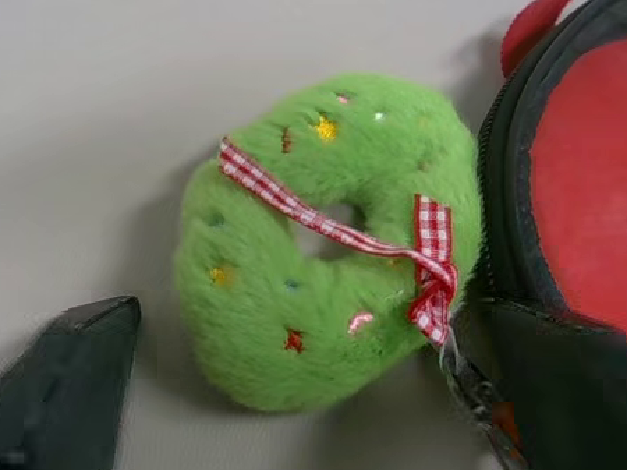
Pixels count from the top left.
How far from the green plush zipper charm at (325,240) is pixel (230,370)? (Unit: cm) 3.0
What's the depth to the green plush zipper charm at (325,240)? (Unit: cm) 10.3
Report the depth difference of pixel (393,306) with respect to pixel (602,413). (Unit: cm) 2.4
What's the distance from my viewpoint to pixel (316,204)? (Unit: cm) 10.3
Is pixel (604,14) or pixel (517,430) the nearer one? pixel (517,430)
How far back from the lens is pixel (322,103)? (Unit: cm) 10.5
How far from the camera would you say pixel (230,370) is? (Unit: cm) 8.8
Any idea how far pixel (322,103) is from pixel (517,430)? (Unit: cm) 6.6
